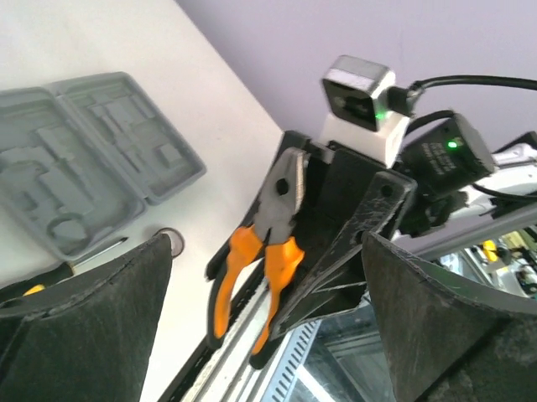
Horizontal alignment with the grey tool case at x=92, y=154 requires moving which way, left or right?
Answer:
Left
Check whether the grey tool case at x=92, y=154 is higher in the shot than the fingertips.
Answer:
Yes
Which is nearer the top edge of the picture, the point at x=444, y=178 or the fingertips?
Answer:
The point at x=444, y=178
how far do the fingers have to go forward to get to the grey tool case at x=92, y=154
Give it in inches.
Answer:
9.1 in
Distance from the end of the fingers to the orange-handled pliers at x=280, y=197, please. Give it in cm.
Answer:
4.2 cm
